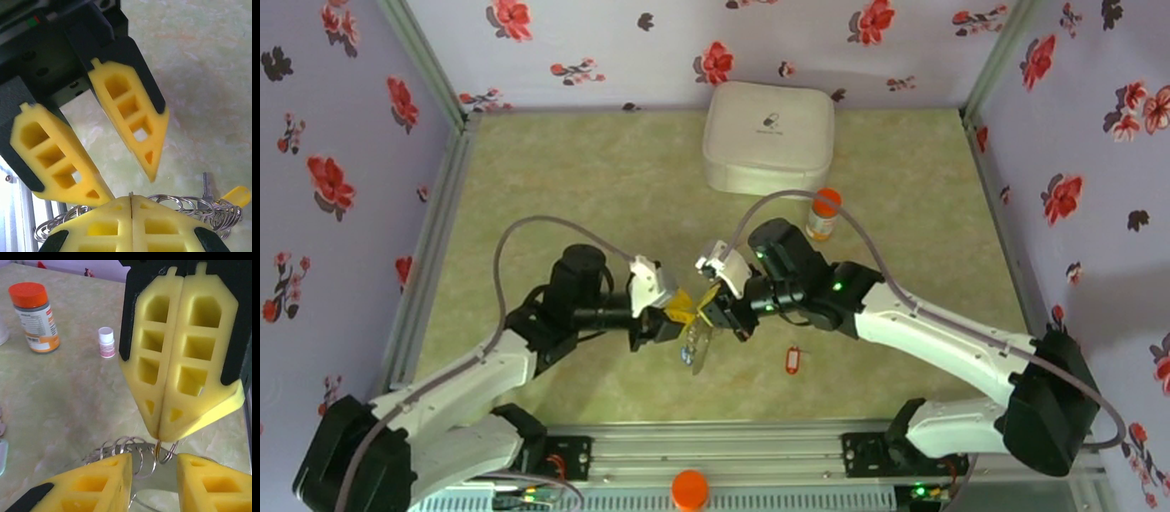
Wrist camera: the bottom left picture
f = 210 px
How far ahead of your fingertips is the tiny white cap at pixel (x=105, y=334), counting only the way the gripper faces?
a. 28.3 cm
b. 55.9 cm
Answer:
a
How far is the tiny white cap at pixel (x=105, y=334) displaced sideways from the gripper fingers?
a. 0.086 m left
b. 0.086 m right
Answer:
a
